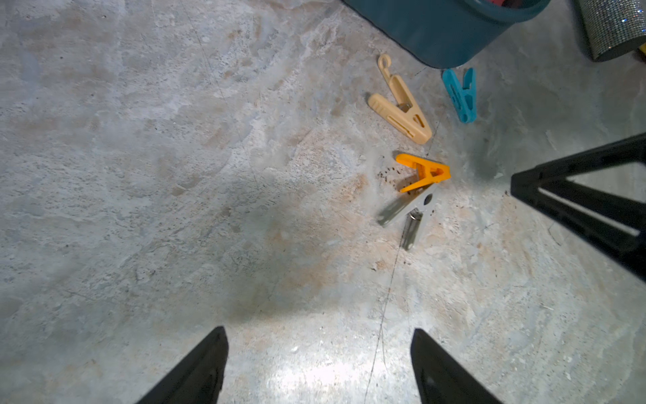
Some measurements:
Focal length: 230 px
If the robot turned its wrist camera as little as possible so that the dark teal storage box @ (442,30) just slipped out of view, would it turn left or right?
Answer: Left.
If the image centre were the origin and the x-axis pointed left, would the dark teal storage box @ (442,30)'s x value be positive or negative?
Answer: Negative.
